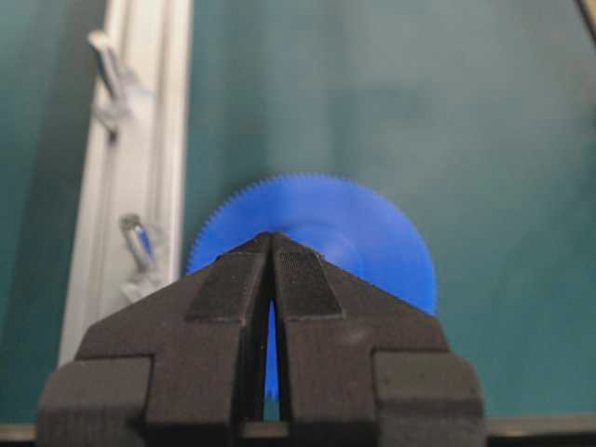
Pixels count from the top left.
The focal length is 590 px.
- In the actual world, the surface at x=507, y=381 is how far from the surface at x=496, y=277?
- About 6.6 cm
- Estimate depth: the surface at x=156, y=271.
- About 33.9 cm
- In terms of distance to the camera, which is greater: the surface at x=507, y=381 or the surface at x=515, y=54?
- The surface at x=515, y=54
- Which object has the greater depth, the surface at x=496, y=277 or the surface at x=108, y=14?
- The surface at x=108, y=14
- how far away is the surface at x=493, y=59 from the camera in this shot
- About 47.4 cm
- distance from camera to the surface at x=471, y=291?
- About 37.0 cm
